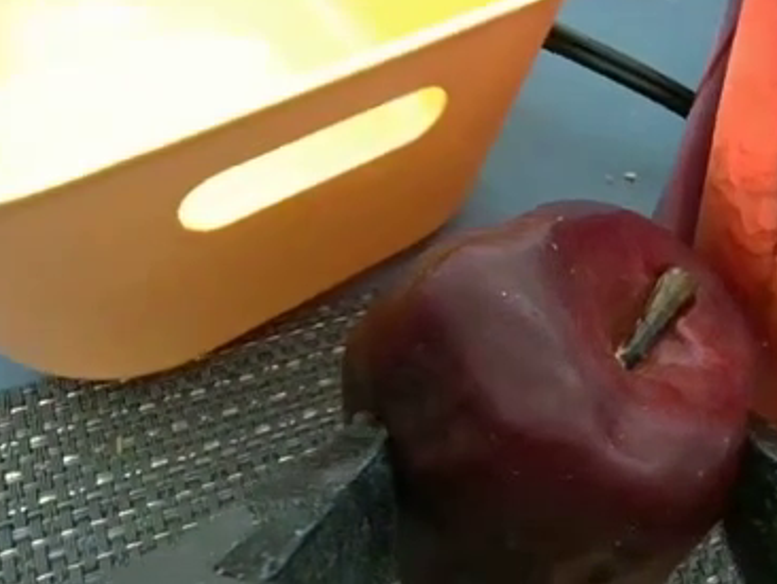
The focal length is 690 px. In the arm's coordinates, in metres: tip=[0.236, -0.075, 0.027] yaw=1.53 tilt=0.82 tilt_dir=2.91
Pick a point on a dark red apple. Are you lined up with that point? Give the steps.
Dark red apple: pixel (548, 438)
Where the gripper would land if lowered vertically: (555, 447)
Gap right in the image ≈ -0.008 m
Gap up in the image ≈ -0.005 m
Image right, in the arm's axes = (cos(yaw), sin(yaw)) = (cos(1.53), sin(1.53)) = (0.041, 0.999)
Image up, in the arm's axes = (-sin(yaw), cos(yaw)) = (-0.999, 0.041)
Move = gap right * image right + gap up * image up = -0.008 * (0.041, 0.999) + (-0.005) * (-0.999, 0.041) = (0.005, -0.008) m
Target = tip + move = (0.236, -0.075) + (0.005, -0.008) = (0.241, -0.083) m
Length of the move = sqrt(0.005^2 + (-0.008)^2) = 0.009 m
Lined up (within 0.02 m)? 0.009 < 0.02, so yes
